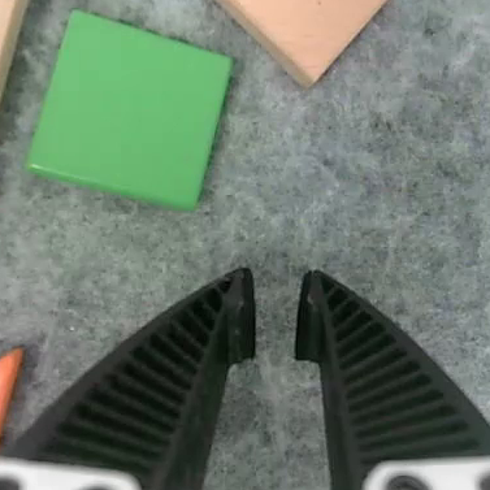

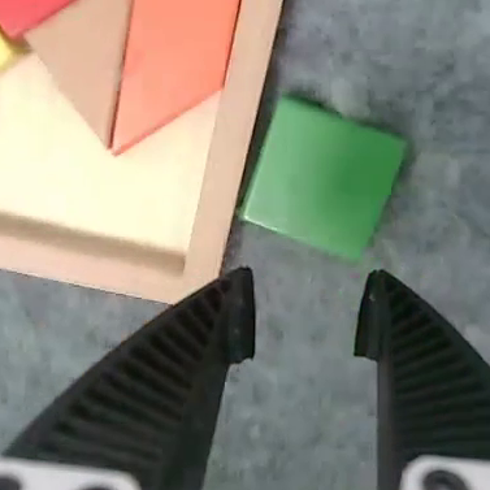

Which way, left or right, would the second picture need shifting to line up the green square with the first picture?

left

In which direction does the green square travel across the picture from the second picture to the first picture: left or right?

left

